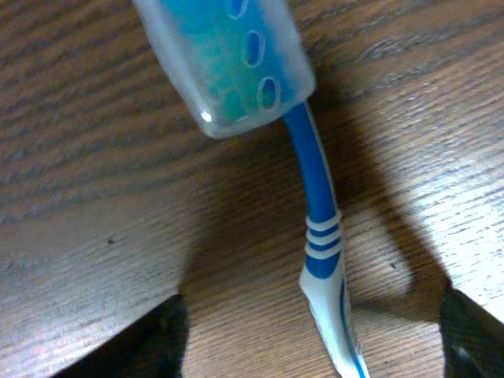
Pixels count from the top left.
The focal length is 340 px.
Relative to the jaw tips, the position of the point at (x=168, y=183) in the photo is higher.
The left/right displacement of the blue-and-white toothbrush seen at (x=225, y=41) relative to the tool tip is 1.2 cm to the left.
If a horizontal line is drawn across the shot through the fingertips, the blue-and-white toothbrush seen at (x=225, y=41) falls above it.
